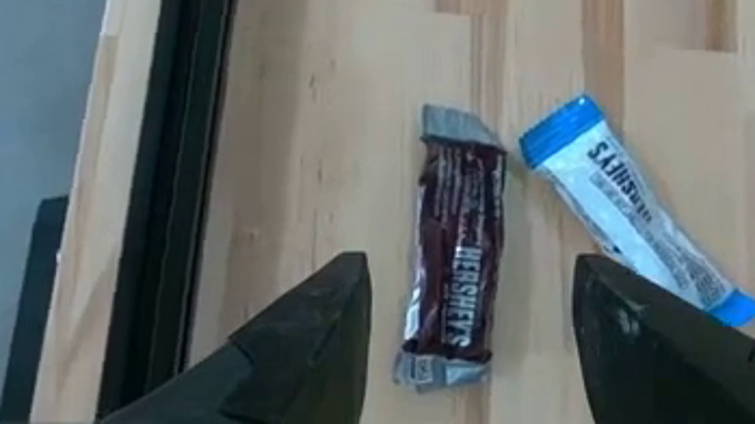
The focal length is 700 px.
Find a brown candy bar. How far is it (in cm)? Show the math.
Pixel: (453, 271)
Edge pixels: (440, 386), (469, 113)
Span in the image = sqrt((469 - 440)^2 + (386 - 113)^2) = 275 px
Actual span: about 8.8 cm
Distance = focal length * actual span / span in the image = 700 * 8.8 / 275 = 22.4 cm
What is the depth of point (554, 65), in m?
0.249
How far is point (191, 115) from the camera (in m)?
0.217
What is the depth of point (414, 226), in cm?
23.2
